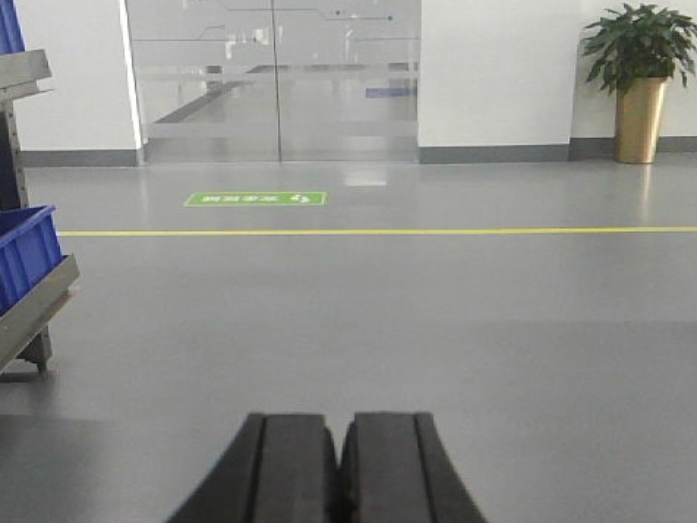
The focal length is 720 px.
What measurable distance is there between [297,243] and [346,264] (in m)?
0.329

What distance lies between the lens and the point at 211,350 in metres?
2.144

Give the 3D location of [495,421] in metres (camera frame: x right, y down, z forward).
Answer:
(0.360, 0.390, 1.789)

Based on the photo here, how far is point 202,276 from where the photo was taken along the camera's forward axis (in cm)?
271.4

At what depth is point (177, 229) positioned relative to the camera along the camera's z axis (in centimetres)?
326.6

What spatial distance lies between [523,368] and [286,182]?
233.1 cm

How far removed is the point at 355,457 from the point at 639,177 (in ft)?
14.013

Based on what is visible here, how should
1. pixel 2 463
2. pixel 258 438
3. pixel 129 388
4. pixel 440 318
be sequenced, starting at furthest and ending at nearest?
pixel 440 318
pixel 129 388
pixel 2 463
pixel 258 438

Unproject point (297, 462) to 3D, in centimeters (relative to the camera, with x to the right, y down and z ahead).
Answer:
(-0.7, 3.0, 10.7)

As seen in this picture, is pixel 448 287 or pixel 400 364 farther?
pixel 448 287

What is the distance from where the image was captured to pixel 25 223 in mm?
1725

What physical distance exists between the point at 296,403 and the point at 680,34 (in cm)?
343.7

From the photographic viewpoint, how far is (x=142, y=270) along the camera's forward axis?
2.791m

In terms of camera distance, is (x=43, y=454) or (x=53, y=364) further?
(x=53, y=364)

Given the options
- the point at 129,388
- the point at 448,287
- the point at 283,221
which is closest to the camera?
the point at 129,388

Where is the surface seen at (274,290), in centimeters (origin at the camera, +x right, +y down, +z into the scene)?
(-26.3, 10.5, 257.8)

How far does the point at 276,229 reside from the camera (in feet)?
10.650

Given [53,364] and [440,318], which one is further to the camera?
[440,318]

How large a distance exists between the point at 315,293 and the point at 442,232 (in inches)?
34.44

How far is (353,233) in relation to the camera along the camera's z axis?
3186 mm

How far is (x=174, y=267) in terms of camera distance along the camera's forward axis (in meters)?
2.805

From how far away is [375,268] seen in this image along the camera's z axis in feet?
9.067

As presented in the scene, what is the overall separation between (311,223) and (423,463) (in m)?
3.243
